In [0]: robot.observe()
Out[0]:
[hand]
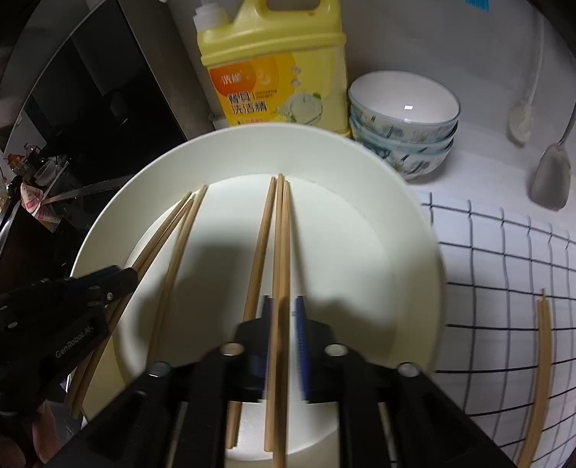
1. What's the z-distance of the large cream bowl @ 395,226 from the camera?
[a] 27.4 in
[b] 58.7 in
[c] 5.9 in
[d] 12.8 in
[c] 5.9 in
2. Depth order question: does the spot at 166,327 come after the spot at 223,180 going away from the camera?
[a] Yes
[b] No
[b] No
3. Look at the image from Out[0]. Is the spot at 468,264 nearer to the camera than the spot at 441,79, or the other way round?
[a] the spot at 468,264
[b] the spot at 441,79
[a] the spot at 468,264
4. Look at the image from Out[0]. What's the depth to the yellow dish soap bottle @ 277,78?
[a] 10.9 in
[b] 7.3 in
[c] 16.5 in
[b] 7.3 in
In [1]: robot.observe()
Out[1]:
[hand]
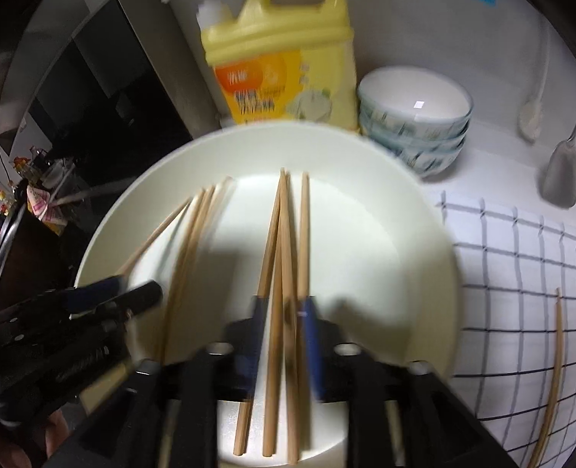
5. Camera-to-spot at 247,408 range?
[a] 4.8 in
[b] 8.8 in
[a] 4.8 in
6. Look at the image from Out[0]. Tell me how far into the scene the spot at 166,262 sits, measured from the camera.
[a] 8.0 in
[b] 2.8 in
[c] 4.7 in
[a] 8.0 in
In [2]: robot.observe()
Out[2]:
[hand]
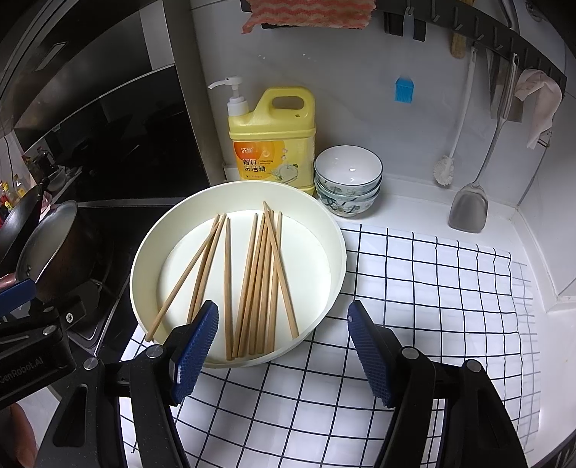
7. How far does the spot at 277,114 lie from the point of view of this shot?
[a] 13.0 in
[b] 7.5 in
[a] 13.0 in
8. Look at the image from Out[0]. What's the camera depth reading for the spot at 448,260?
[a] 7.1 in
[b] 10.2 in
[a] 7.1 in
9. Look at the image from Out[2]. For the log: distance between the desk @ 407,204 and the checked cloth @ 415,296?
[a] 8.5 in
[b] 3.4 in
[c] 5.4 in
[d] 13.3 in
[a] 8.5 in
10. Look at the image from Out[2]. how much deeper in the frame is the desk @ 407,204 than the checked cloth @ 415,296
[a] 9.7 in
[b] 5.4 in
[b] 5.4 in
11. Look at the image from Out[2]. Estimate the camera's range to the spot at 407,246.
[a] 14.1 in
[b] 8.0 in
[a] 14.1 in
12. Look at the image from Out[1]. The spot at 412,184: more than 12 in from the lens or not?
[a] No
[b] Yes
[a] No
